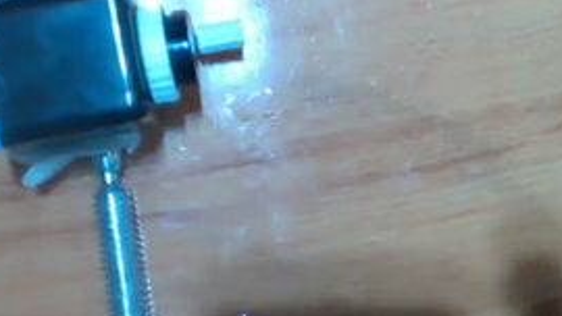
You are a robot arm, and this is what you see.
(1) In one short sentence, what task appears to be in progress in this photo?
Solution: No definite task can be identified, although a mechanical device is in view over a wooden surface.
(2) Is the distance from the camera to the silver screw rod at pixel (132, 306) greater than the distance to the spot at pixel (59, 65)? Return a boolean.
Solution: True
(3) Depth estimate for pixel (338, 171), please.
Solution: 372 millimetres.
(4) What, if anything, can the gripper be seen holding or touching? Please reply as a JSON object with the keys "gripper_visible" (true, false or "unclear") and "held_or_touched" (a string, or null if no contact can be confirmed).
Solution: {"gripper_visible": "unclear", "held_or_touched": null}
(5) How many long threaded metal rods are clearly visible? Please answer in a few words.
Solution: One threaded rod.
